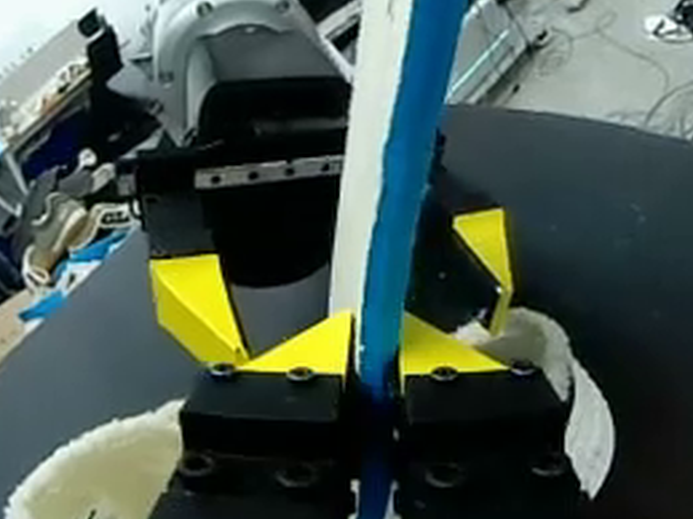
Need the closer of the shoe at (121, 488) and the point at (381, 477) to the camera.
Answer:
The point at (381, 477).
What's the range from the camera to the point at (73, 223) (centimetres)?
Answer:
116.6 centimetres.
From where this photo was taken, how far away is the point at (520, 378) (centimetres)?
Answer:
9.1 centimetres.
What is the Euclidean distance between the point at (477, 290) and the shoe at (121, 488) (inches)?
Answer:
4.7 inches.
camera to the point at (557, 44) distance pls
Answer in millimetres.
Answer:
1858 millimetres.
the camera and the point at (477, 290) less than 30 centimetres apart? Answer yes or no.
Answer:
Yes.
